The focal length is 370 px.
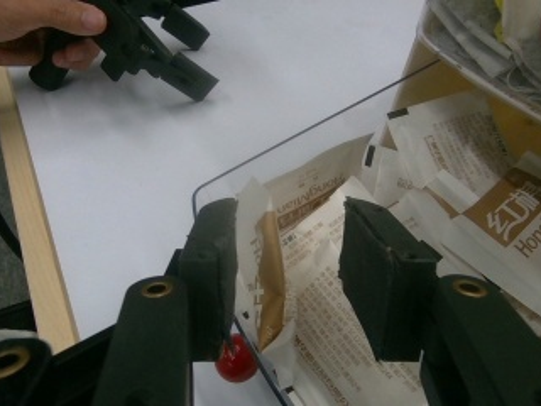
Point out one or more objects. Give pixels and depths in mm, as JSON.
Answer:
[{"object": "small red knob", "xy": [235, 361], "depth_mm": 132}]

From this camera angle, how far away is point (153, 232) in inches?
8.23

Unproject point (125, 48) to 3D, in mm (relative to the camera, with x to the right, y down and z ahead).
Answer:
(-98, -105, 245)

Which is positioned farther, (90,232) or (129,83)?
(129,83)

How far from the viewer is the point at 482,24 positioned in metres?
0.121

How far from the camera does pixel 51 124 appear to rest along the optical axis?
266 mm

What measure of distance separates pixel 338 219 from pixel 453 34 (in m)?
0.076

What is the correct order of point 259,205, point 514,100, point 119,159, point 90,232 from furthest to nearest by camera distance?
1. point 119,159
2. point 90,232
3. point 514,100
4. point 259,205

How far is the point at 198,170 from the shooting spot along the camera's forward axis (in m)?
0.243

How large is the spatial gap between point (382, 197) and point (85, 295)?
153 mm

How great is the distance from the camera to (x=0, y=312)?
1.180 ft

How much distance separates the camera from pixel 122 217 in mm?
215

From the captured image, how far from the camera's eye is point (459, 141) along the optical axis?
0.168 m

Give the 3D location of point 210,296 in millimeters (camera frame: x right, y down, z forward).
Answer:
(-12, 18, 71)

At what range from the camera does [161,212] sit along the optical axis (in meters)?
0.219

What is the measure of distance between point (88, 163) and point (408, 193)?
201mm

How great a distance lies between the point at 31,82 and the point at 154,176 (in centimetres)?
16.5

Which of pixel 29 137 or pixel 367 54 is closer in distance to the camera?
pixel 29 137
